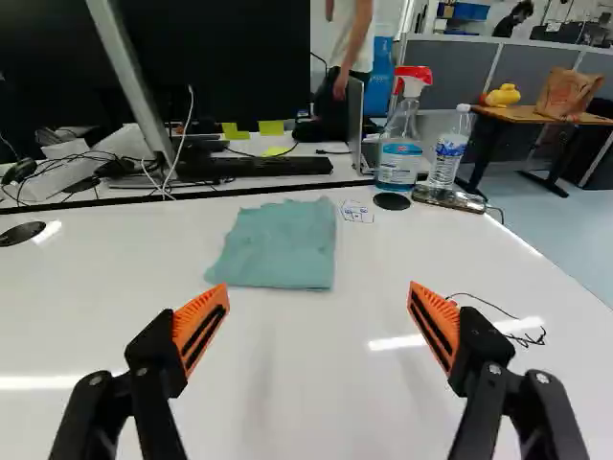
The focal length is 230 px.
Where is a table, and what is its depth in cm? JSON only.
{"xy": [311, 383], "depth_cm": 24.4}
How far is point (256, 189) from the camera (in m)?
0.622
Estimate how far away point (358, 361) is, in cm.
26.4
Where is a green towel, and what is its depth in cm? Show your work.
Position in the image: (280, 247)
Opposite edges: (224, 239), (335, 244)
Apparent size = sqrt((335 - 224)^2 + (244 - 239)^2) = 111 px
Actual size: about 21.0 cm
Distance = focal length * actual size / apparent size = 230 * 21.0 / 111 = 43.5 cm
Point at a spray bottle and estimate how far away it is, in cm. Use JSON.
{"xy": [398, 144], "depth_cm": 54.3}
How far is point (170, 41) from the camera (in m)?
0.503
